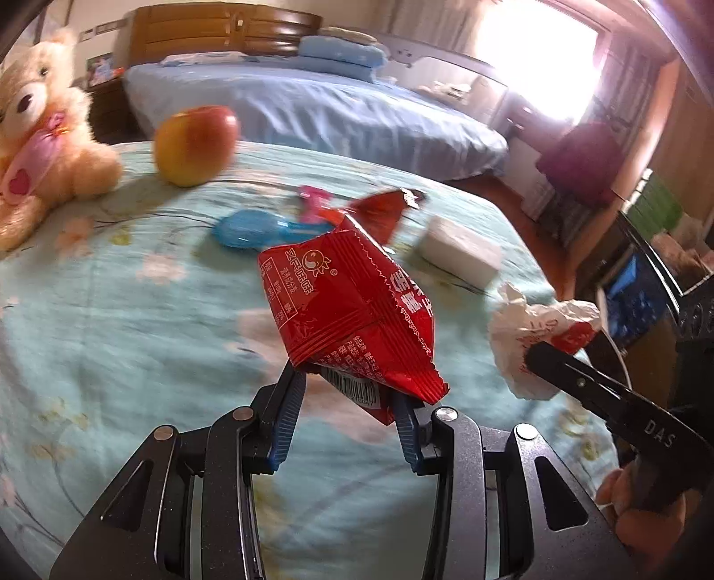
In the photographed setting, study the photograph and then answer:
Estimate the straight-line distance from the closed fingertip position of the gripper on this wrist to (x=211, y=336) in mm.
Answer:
78

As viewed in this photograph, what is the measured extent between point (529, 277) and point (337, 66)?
1.666 meters

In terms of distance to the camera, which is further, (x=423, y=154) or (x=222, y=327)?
(x=423, y=154)

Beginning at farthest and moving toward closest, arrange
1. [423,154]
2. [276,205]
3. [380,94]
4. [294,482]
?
[423,154] > [380,94] > [276,205] > [294,482]

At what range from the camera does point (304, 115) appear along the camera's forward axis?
1.325 ft

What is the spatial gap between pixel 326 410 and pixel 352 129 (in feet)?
1.683

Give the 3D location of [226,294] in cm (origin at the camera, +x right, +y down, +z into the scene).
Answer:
(-7.6, 0.1, 16.7)

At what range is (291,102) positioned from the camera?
0.392m

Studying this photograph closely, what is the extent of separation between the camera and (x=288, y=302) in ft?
0.308

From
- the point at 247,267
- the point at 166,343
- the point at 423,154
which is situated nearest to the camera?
the point at 166,343

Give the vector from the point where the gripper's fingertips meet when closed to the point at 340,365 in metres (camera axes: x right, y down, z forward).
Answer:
(-0.001, -0.011, -0.043)

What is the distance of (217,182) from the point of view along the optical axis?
0.248 meters

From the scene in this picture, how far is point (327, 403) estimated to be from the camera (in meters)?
0.139

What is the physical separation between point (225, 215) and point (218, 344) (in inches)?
4.86

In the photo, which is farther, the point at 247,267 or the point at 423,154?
the point at 423,154

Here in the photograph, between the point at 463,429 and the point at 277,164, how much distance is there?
0.318 meters

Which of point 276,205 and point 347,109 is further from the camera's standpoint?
point 347,109

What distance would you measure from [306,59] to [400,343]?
182.5 centimetres

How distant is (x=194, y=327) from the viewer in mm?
146

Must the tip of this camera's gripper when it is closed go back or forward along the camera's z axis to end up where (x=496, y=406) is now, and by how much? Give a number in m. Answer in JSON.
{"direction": "forward", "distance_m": 0.027}

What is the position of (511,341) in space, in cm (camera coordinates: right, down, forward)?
(9.3, 2.7, 13.1)

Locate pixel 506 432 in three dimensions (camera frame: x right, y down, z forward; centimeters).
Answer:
(5.2, 4.5, 6.9)

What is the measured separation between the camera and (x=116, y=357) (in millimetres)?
116

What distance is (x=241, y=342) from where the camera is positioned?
14.9cm

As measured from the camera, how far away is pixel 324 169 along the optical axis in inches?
12.26

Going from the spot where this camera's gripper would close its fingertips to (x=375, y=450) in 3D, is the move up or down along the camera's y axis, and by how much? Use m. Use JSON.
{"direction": "down", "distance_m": 0.047}

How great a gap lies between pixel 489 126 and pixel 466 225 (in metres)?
1.727
